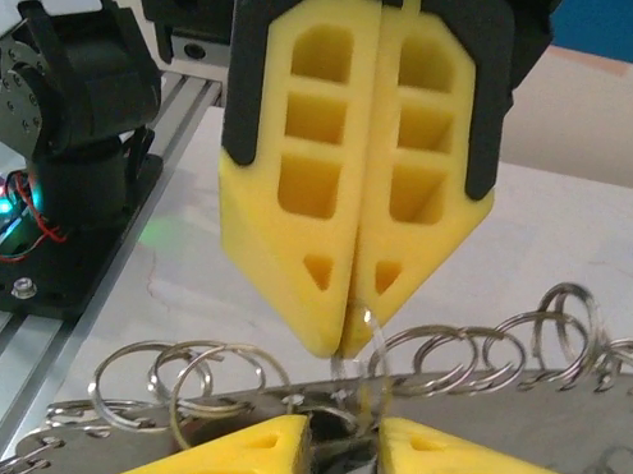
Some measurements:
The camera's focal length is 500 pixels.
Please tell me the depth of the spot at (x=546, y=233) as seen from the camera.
0.498 metres.
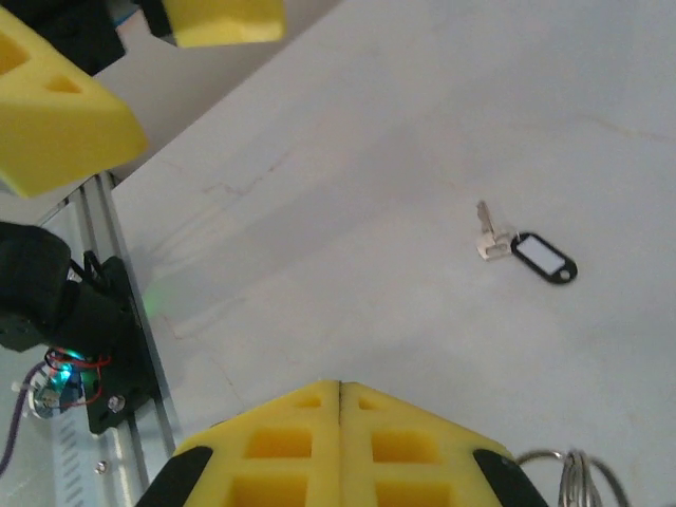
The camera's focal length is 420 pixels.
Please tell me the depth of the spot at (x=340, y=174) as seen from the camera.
0.408 metres.
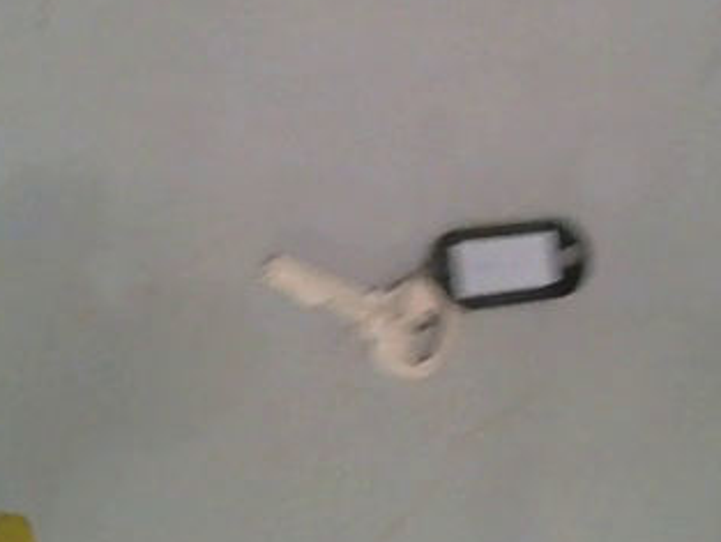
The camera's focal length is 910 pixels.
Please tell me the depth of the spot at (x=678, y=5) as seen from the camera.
0.258 metres.
